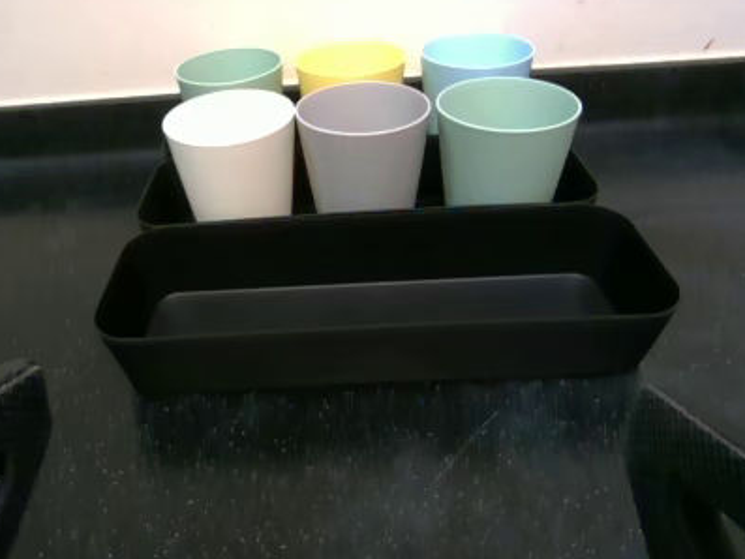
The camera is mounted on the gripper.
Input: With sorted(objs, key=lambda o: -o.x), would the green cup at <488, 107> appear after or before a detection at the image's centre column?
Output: before
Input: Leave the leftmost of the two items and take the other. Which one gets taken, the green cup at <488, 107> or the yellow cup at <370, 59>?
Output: the green cup
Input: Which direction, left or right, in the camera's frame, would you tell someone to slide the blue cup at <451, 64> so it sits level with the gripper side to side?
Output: left
